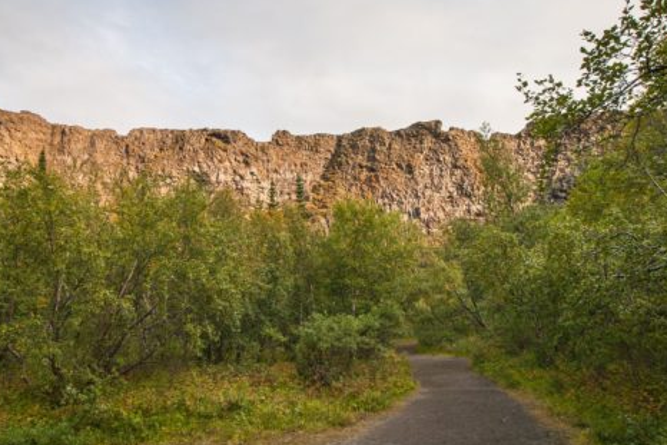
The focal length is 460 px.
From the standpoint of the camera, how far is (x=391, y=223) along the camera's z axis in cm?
2446

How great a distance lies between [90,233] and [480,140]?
30.5m

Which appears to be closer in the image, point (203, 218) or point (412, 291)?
point (203, 218)

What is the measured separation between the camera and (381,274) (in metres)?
23.6

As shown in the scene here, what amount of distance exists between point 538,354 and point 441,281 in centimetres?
1267

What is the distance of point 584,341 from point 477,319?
20716mm

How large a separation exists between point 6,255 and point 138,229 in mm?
3535

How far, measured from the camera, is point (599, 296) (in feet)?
23.6

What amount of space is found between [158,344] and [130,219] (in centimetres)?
436

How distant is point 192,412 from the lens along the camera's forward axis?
39.3 feet

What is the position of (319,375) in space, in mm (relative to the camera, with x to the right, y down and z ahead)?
(-544, 5494, 16289)

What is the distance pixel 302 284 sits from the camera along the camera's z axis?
2424 centimetres

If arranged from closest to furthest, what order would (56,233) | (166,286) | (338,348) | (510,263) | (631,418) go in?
(631,418) → (56,233) → (166,286) → (338,348) → (510,263)

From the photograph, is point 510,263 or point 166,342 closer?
point 166,342

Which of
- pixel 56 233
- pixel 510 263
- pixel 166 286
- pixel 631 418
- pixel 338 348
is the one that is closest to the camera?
pixel 631 418

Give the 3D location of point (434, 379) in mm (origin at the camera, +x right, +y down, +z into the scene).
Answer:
(4537, 7211, 21096)

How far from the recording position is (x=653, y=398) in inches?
414

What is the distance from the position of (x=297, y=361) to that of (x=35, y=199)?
10.8 metres

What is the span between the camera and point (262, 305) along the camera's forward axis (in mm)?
22768

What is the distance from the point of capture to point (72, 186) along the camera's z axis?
42.5 feet

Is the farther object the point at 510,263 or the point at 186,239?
the point at 510,263

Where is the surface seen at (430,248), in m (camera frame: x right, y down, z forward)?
(8.55, 2.33, 41.58)

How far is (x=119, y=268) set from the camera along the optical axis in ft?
46.7
